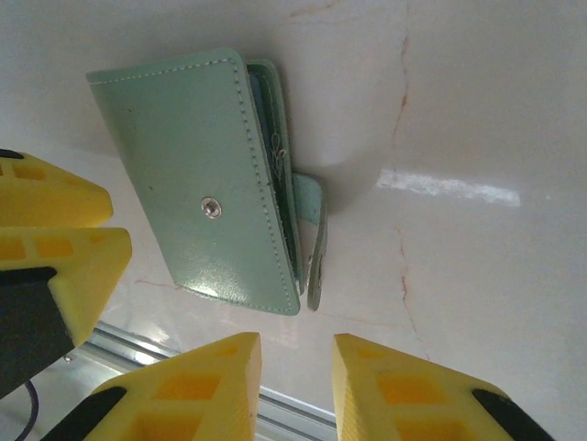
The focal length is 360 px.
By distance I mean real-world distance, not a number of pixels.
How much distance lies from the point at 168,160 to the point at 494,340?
14.7cm

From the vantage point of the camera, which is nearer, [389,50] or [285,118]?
[389,50]

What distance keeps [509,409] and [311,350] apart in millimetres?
148

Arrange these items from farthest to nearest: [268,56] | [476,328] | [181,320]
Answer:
[181,320] → [476,328] → [268,56]

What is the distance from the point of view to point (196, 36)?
0.417ft

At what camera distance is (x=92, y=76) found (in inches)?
5.17

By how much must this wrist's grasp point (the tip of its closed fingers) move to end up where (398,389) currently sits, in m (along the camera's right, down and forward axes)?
(0.020, 0.000, -0.023)

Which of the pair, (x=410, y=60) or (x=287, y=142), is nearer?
(x=410, y=60)

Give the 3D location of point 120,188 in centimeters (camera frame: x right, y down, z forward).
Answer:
(-9.0, -1.7, 19.0)

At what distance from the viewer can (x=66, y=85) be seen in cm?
16.5

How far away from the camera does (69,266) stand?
0.11 m

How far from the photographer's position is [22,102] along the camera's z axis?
0.603 feet

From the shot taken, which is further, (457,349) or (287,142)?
(457,349)

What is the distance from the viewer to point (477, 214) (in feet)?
0.40

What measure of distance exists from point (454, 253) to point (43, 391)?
0.58 meters

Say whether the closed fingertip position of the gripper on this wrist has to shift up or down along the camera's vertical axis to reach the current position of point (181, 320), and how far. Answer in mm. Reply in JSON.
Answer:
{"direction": "down", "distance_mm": 32}

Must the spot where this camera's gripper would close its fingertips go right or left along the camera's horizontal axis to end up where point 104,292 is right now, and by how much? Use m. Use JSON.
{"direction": "left", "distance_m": 0.069}

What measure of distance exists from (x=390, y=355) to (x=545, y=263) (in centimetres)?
7.9

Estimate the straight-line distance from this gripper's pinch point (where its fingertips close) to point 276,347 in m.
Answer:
0.12

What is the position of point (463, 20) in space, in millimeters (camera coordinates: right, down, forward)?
(46, -53, 95)

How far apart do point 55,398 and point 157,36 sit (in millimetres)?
539

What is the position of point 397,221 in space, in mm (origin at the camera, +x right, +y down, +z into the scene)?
(39, 0, 135)

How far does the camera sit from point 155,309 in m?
0.24

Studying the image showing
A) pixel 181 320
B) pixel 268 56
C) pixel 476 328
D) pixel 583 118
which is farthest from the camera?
pixel 181 320

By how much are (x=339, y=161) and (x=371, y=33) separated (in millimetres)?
43

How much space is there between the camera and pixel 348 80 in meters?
0.12

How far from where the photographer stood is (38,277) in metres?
0.10
